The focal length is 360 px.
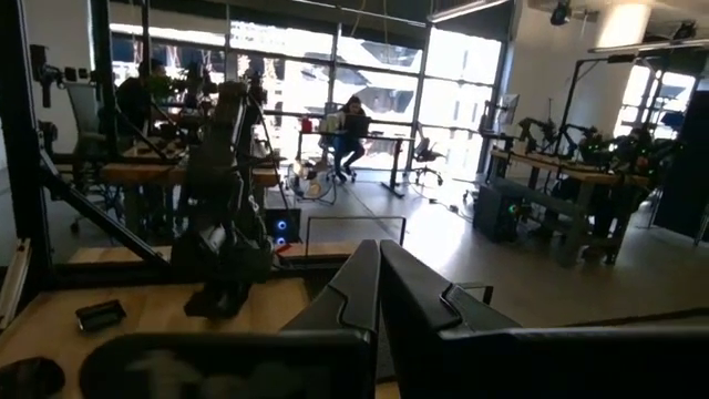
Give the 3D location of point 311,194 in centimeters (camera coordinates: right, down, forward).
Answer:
(-47.0, -2.8, 417.2)

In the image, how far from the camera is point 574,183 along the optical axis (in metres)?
3.41

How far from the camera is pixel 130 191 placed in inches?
64.52

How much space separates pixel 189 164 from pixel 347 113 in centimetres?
402.5

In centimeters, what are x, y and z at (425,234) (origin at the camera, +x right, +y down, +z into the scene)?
(73.6, 37.6, 363.1)

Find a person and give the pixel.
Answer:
(353, 109)

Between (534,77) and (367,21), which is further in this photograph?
(534,77)

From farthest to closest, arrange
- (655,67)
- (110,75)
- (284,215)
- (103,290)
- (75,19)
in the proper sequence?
1. (655,67)
2. (75,19)
3. (284,215)
4. (110,75)
5. (103,290)

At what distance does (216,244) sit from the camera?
19.74 inches

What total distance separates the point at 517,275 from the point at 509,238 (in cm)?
75.0

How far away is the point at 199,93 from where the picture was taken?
1764 millimetres

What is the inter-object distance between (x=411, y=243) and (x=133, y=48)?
3.39 metres

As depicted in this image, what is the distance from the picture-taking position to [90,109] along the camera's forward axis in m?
2.56

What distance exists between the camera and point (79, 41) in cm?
335.8

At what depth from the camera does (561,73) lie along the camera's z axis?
4.95 meters

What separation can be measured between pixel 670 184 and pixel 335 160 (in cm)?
427.9

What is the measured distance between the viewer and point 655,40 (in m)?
4.81
